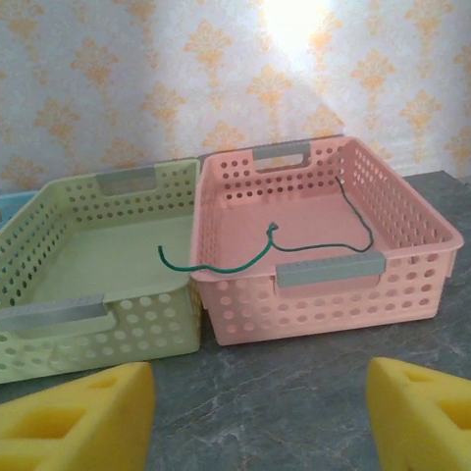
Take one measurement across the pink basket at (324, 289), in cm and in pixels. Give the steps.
True size ≈ 20.6 cm
Edges: (191, 253), (443, 219)
Size in the image = √((443 - 191)² + (253 - 219)²) = 254 px
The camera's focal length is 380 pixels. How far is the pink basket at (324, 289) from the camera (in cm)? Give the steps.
Depth = focal length × true size / size in the image = 380 × 20.6 / 254 = 30.8 cm
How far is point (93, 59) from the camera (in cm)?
47.4
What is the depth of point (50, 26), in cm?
45.2
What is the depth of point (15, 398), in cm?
31.5
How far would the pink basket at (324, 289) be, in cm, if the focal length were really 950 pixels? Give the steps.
Depth = focal length × true size / size in the image = 950 × 20.6 / 254 = 77.0 cm
